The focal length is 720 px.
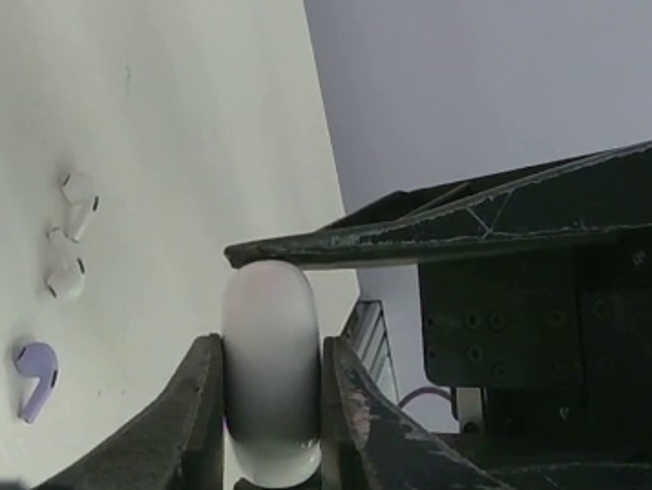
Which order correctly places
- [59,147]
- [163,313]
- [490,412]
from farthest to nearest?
[163,313] → [59,147] → [490,412]

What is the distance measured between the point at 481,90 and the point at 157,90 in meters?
0.445

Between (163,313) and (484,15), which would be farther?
(484,15)

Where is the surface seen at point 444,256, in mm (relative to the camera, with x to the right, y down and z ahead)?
(28, 3, 174)

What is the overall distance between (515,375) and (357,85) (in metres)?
0.639

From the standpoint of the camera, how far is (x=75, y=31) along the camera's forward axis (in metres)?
0.350

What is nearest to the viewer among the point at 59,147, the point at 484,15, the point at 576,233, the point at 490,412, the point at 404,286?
the point at 576,233

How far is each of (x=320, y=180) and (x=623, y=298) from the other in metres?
0.555

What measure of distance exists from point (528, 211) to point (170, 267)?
28.8cm

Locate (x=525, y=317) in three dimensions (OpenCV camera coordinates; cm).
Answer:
(5.5, 2.0, 20.0)

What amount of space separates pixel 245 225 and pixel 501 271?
34.6 centimetres

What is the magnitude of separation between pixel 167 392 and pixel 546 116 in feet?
2.384

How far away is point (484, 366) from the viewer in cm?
20.7

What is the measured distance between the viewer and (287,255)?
0.163m

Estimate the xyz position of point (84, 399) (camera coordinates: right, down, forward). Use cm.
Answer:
(-11.4, 7.3, 33.0)

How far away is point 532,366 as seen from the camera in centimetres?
19.7

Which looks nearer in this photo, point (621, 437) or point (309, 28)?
point (621, 437)

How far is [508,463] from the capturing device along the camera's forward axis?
16.5cm

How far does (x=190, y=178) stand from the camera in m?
0.456

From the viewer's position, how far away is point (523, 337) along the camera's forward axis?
20.0 centimetres

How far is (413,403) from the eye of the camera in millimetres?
949

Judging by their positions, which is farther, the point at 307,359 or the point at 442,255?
the point at 442,255

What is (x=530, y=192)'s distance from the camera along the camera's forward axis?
0.168 metres
